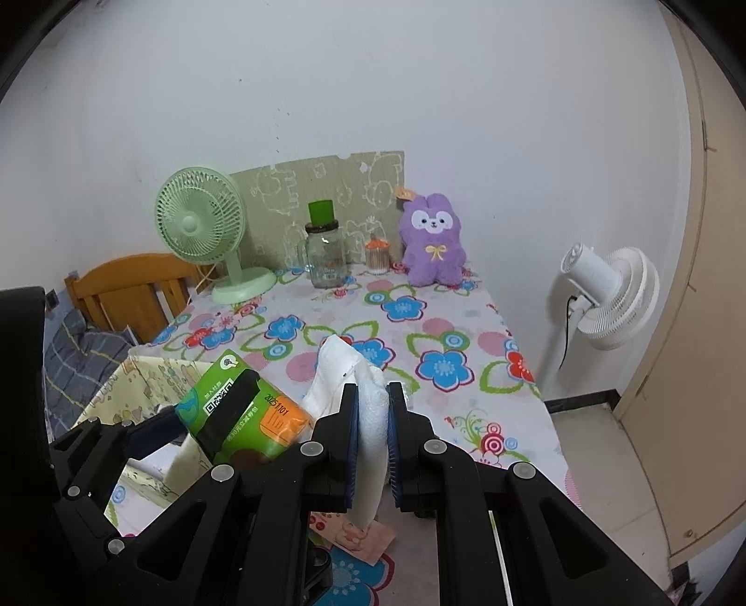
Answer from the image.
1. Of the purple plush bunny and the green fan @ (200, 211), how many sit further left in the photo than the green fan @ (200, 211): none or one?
None.
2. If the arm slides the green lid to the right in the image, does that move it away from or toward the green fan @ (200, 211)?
Away from.
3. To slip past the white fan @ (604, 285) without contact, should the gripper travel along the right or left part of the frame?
Left.
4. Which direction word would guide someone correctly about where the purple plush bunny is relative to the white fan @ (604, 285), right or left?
Left.
